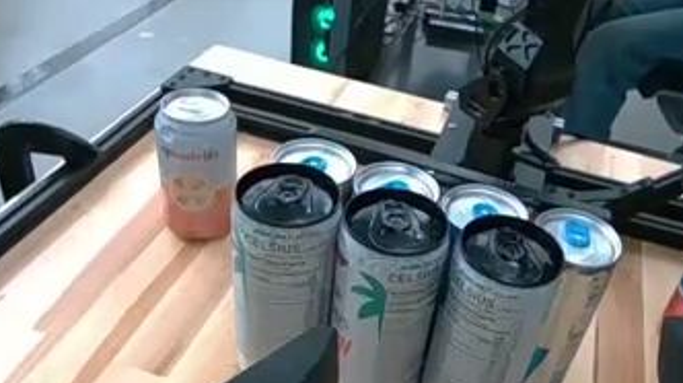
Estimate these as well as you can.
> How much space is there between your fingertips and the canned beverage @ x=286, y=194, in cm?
About 25.5 cm from the canned beverage @ x=286, y=194.
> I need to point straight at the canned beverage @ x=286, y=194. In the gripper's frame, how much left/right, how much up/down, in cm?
Move the gripper 8.1 cm left and 4.0 cm down.
